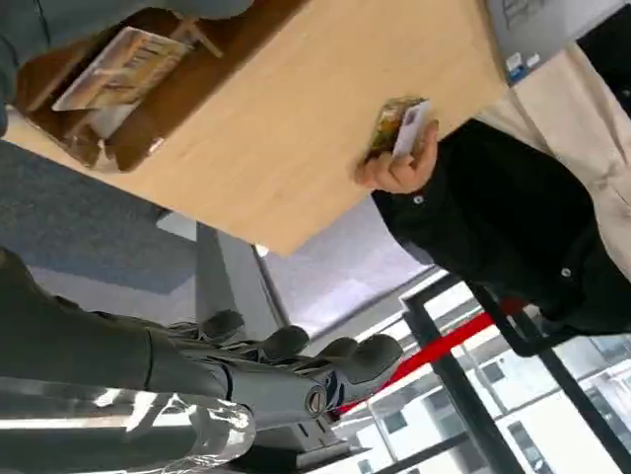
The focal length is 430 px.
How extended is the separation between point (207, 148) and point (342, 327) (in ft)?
10.79

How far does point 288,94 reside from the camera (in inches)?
17.78

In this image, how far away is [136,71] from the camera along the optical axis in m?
0.24

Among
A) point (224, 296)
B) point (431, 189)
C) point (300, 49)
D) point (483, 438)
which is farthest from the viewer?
point (483, 438)

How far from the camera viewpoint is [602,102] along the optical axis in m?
0.64

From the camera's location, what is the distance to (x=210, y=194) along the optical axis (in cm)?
52.1

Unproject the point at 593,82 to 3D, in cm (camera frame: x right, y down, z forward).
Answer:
(39.6, -22.2, 63.6)

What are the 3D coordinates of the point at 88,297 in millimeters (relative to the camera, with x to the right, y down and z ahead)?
(-1062, 283, 1913)

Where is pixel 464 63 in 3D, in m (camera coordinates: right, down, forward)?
(0.185, -0.216, 0.543)

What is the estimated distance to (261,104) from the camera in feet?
1.46

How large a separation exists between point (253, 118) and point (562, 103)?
477mm

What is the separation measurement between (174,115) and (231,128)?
20.2 cm

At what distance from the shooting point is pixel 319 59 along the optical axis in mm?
434

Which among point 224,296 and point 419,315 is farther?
point 419,315

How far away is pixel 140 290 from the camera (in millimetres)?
2048

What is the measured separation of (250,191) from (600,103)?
52.0 centimetres

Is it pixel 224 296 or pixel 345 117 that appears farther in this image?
pixel 224 296

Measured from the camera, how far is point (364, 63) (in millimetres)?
467

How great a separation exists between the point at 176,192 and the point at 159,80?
0.792 feet

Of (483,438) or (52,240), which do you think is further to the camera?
(483,438)

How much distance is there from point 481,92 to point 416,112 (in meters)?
0.11

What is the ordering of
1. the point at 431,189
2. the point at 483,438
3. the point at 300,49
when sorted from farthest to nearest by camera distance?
1. the point at 483,438
2. the point at 431,189
3. the point at 300,49

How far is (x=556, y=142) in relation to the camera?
0.67 metres
